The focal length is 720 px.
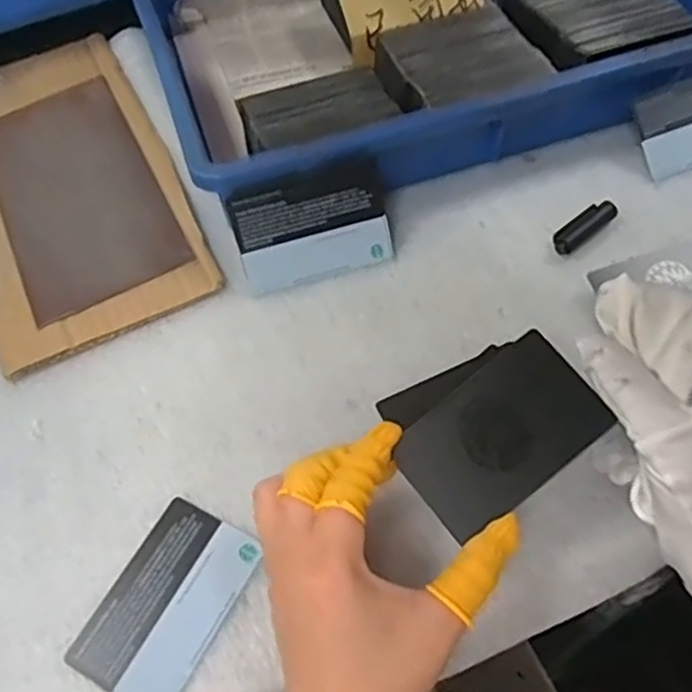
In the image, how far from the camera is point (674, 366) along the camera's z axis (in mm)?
305

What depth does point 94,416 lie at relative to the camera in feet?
1.251

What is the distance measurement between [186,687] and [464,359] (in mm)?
210

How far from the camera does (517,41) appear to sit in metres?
0.454

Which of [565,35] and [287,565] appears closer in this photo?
[287,565]

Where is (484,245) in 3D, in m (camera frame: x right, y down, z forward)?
(0.083, -0.061, 0.434)

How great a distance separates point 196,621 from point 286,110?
28.4cm

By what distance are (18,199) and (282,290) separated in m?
0.185

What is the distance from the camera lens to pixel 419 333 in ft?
1.329

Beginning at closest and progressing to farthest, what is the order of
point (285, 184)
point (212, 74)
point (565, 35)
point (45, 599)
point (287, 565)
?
1. point (287, 565)
2. point (45, 599)
3. point (285, 184)
4. point (565, 35)
5. point (212, 74)

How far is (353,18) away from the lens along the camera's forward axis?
45.6 cm

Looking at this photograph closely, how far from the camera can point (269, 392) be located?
1.273ft

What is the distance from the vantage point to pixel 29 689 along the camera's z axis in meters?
0.312

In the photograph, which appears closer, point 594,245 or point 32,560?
point 32,560

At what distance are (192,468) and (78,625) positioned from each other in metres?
0.087

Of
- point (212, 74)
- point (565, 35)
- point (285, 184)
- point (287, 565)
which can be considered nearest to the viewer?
point (287, 565)

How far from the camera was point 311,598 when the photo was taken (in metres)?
0.270

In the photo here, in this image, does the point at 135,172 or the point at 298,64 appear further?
the point at 298,64

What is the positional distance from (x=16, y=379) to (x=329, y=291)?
7.05 inches

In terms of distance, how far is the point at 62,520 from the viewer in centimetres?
35.3

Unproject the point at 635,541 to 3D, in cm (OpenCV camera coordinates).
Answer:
(13.6, 9.2, 33.7)

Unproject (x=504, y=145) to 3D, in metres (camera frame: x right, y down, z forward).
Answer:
(0.098, -0.124, 0.447)

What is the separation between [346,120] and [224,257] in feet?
0.354
